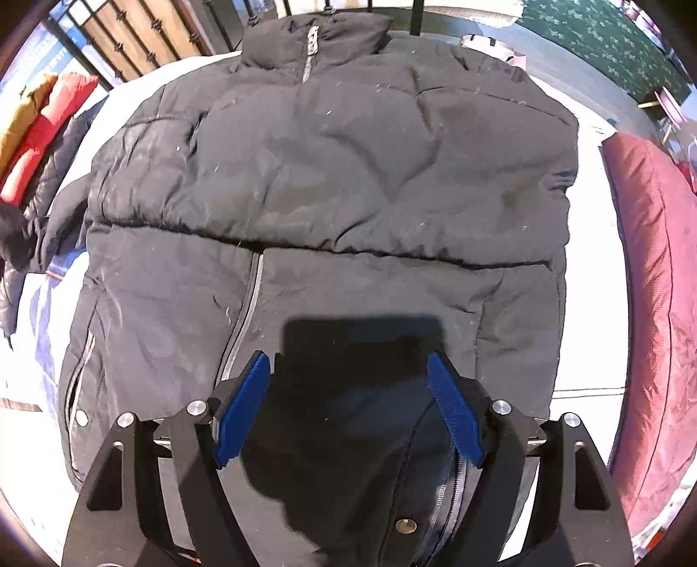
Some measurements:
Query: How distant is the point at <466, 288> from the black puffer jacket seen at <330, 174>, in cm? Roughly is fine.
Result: about 15 centimeters
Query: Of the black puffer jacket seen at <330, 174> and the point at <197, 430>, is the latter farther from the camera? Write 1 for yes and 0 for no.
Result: 0
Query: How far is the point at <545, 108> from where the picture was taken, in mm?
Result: about 181 millimeters
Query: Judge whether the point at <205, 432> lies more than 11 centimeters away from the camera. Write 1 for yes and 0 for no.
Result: 0
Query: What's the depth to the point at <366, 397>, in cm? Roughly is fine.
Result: about 21 centimeters
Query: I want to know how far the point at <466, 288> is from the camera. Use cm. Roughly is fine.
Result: about 21 centimeters
